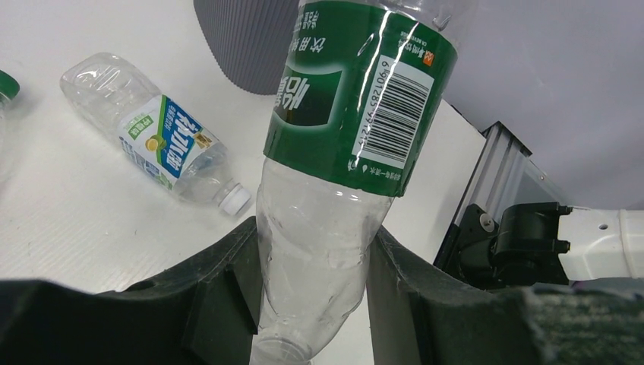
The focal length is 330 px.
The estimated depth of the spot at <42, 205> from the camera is 30 centimeters.
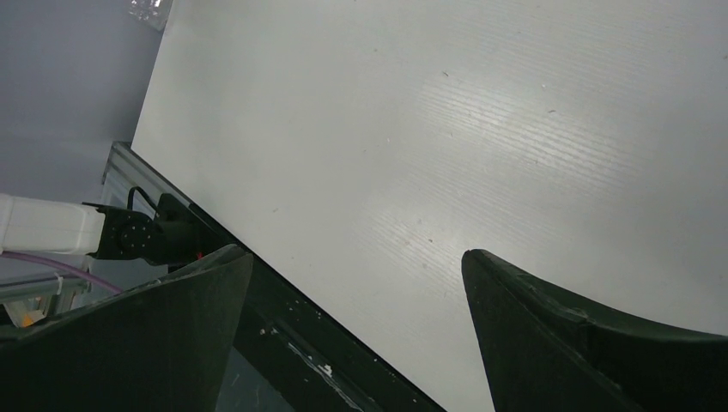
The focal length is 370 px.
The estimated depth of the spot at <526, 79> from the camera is 34 centimeters.
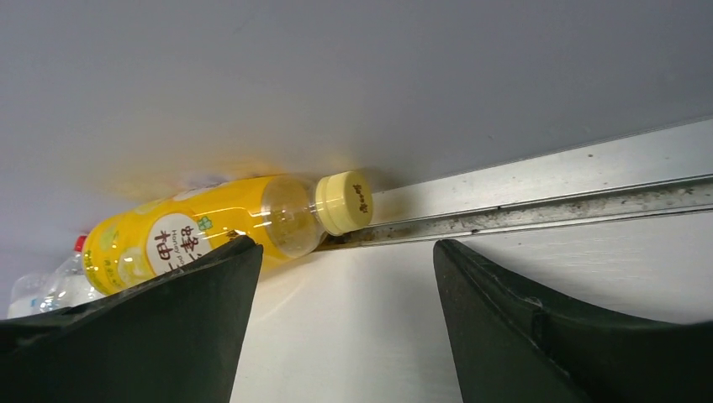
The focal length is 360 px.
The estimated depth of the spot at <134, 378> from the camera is 6 centimeters.
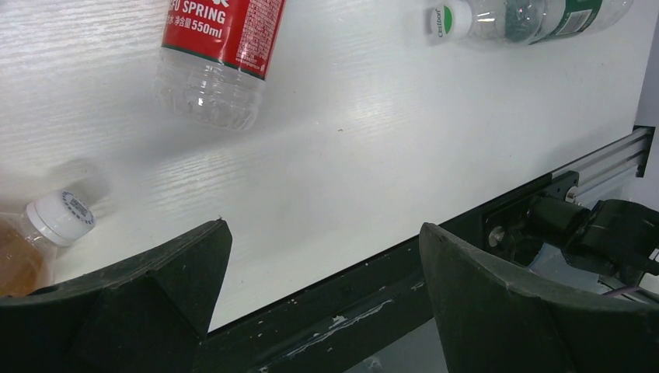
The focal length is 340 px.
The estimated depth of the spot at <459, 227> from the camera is 42 centimeters.
